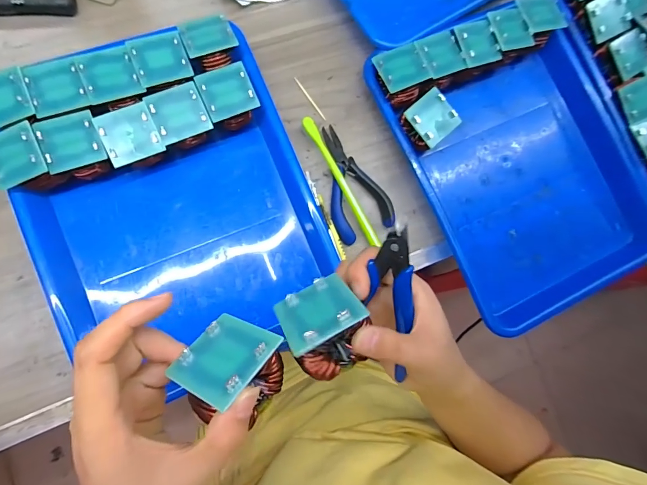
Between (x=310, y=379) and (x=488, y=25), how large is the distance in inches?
17.19

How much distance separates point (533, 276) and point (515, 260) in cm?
2.7

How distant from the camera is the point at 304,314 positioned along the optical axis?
0.20 metres

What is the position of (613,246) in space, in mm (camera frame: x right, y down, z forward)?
(339, 4, 410)

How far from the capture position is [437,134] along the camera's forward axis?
13.84 inches

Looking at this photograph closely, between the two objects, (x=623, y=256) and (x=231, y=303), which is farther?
(x=623, y=256)

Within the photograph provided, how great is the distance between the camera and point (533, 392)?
4.196ft

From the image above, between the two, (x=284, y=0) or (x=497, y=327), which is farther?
(x=284, y=0)

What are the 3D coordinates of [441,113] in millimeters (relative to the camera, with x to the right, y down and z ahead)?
(119, -130, 354)

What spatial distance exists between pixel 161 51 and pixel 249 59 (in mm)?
81

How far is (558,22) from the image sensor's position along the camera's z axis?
39.1 cm

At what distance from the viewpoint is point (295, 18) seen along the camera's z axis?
39.9 centimetres

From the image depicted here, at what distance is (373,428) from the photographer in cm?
34.1

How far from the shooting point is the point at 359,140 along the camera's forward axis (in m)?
0.39

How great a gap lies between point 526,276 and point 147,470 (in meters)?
0.39

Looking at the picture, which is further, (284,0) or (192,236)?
(284,0)

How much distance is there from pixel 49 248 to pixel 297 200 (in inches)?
9.09

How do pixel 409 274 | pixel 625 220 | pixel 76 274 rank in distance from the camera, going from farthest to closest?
pixel 625 220 → pixel 76 274 → pixel 409 274

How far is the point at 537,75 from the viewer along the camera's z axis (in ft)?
1.41

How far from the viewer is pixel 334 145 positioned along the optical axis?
1.238ft

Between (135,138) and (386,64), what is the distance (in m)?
0.25

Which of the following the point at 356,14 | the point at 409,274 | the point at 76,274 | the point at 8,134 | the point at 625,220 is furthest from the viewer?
the point at 625,220

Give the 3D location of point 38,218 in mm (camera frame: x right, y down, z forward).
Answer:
(-259, -22, 320)
